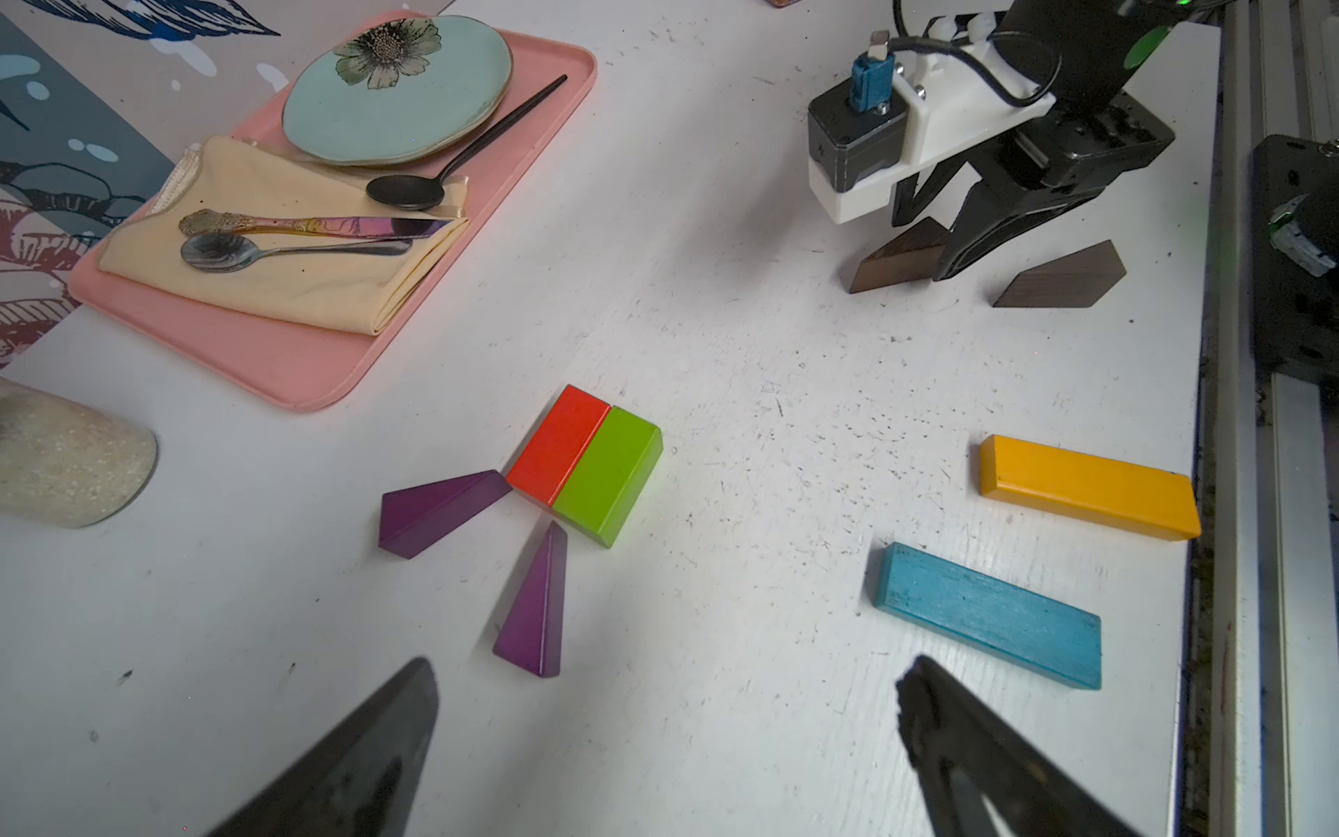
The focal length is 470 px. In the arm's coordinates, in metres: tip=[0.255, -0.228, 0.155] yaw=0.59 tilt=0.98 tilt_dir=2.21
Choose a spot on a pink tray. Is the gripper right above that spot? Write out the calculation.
Pink tray: at (300, 364)
Going straight down, the gripper lands at: (690, 683)
Offset right in the picture ≈ -0.254 m
Offset up in the picture ≈ 0.174 m
Picture right, in the arm's axes = (cos(yaw), sin(yaw)) = (cos(0.59), sin(0.59)) = (0.831, 0.556)
Picture up, in the arm's axes = (-sin(yaw), cos(yaw)) = (-0.556, 0.831)
Move = offset right * picture right + offset up * picture up = -0.254 * (0.831, 0.556) + 0.174 * (-0.556, 0.831) = (-0.308, 0.003) m
New position = tip + move = (0.255, -0.228) + (-0.308, 0.003) = (-0.053, -0.225) m
Distance to move = sqrt((-0.308)^2 + 0.003^2) = 0.308 m
Lined up (within 0.02 m)? 0.308 >= 0.02, so no
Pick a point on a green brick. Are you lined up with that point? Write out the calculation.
Green brick: at (607, 480)
Going straight down, the gripper lands at: (690, 683)
Offset right in the picture ≈ -0.039 m
Offset up in the picture ≈ 0.083 m
Picture right, in the arm's axes = (cos(yaw), sin(yaw)) = (cos(0.59), sin(0.59)) = (0.831, 0.556)
Picture up, in the arm's axes = (-sin(yaw), cos(yaw)) = (-0.556, 0.831)
Move = offset right * picture right + offset up * picture up = -0.039 * (0.831, 0.556) + 0.083 * (-0.556, 0.831) = (-0.079, 0.047) m
New position = tip + move = (0.255, -0.228) + (-0.079, 0.047) = (0.176, -0.181) m
Distance to move = sqrt((-0.079)^2 + 0.047^2) = 0.092 m
Lined up (within 0.02 m)? 0.092 >= 0.02, so no
